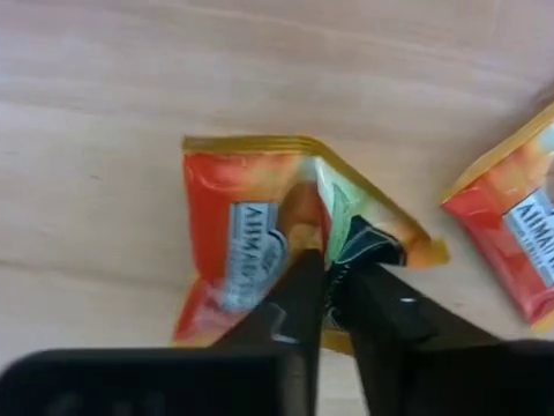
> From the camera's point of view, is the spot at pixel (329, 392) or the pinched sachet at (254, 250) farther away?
spot at pixel (329, 392)
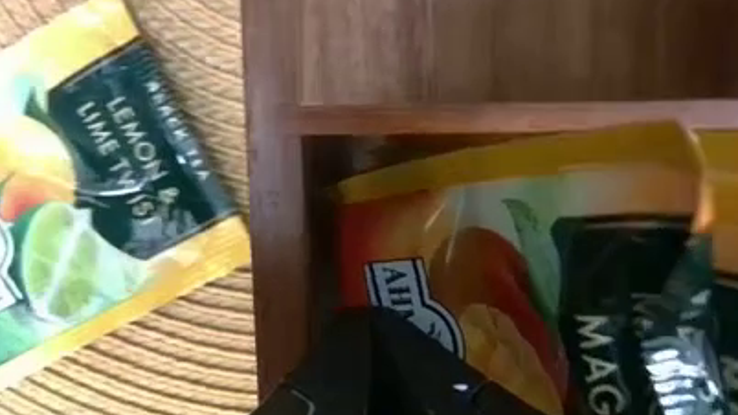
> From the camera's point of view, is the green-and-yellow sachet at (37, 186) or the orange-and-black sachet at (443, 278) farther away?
green-and-yellow sachet
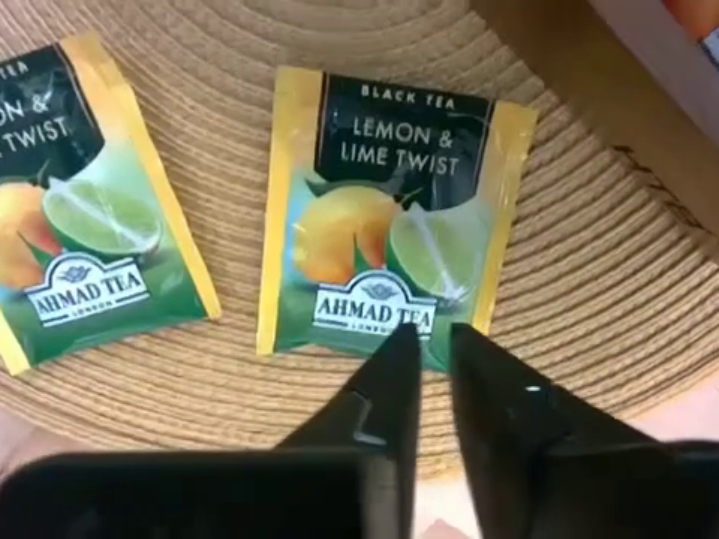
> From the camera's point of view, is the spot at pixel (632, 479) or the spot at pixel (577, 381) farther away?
spot at pixel (577, 381)
